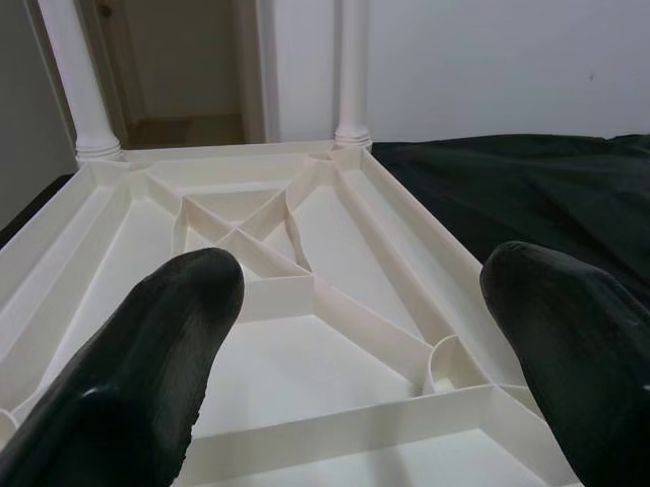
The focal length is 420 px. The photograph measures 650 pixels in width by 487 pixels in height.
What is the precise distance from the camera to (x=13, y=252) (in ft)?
0.937

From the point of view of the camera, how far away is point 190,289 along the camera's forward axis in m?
0.077

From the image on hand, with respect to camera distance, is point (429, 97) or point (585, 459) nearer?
point (585, 459)

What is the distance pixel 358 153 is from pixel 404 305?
27.9 cm

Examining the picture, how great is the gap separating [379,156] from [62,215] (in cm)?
36.5

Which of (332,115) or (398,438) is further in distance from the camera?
(332,115)

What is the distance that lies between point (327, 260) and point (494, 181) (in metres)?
0.199

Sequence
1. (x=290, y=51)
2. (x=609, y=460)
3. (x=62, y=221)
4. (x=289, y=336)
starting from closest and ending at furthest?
(x=609, y=460) → (x=289, y=336) → (x=62, y=221) → (x=290, y=51)

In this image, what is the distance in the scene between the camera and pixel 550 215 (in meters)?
0.355

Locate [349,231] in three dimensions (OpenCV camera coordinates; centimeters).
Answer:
(1.8, -0.8, 38.3)

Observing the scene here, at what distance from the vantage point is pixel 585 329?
6.7 cm

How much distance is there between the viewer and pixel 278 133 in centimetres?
58.0

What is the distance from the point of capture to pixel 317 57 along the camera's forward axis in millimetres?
517

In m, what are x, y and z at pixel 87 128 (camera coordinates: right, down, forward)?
(-0.267, -0.123, 0.454)

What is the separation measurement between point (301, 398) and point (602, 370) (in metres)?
0.177

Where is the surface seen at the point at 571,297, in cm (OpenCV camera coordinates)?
(4.2, 1.0, 7.1)

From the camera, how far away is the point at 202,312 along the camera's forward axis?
0.260ft

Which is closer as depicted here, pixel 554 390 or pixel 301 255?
pixel 554 390

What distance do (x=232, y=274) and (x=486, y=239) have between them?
26.7cm

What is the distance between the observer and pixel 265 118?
0.611 meters

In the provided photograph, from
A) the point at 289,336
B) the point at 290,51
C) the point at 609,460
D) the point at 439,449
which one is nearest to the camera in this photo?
the point at 609,460

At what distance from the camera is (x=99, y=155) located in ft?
1.519
